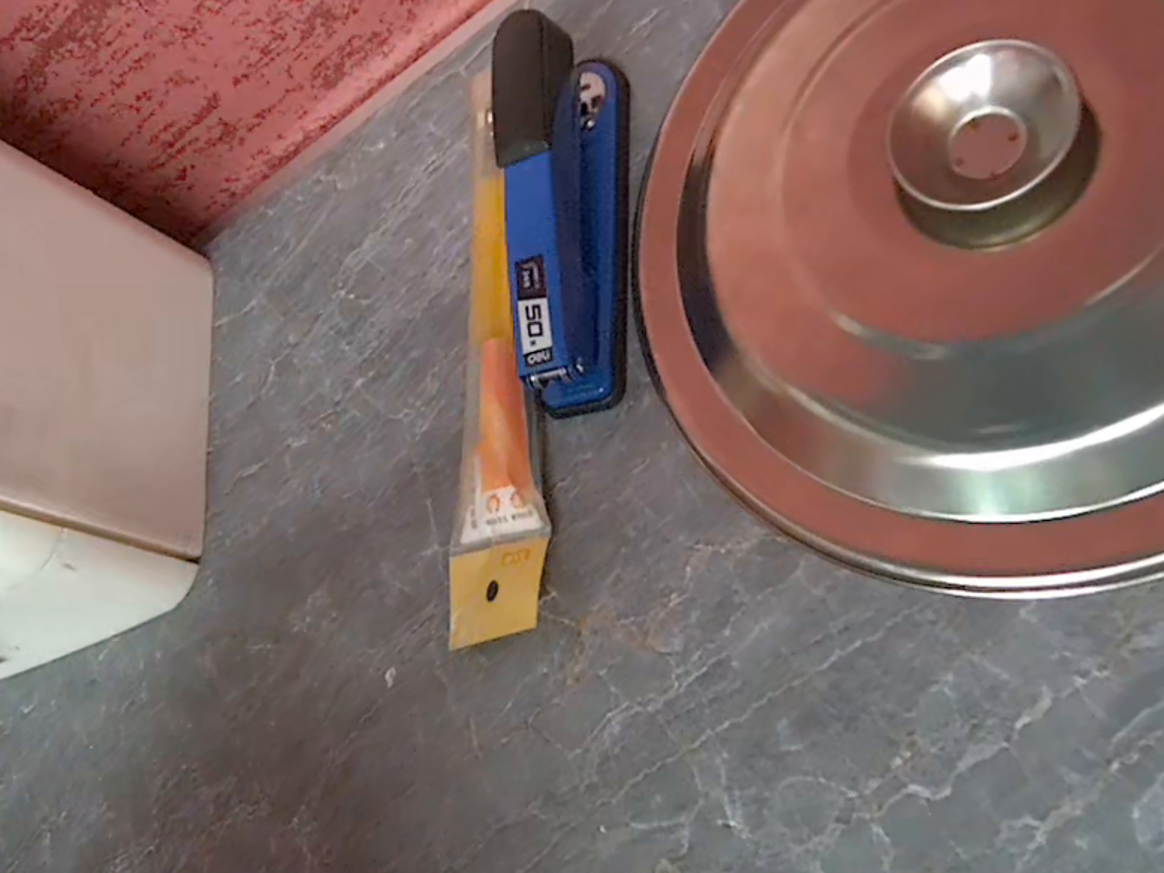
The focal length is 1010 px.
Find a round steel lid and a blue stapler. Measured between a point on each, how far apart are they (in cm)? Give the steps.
Round steel lid: at (1088, 192), depth ≈ 30.6 cm
Blue stapler: at (558, 105), depth ≈ 40.1 cm
Gap across the image ≈ 16.4 cm
Depth gap = 40.1 - 30.6 = 9.5 cm
Straight-line distance = sqrt(gap across the image^2 + depth gap^2) = sqrt(16.4^2 + 9.5^2) = 19.0 cm
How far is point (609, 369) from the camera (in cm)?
39.1
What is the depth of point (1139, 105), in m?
0.31
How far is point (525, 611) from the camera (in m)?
0.37
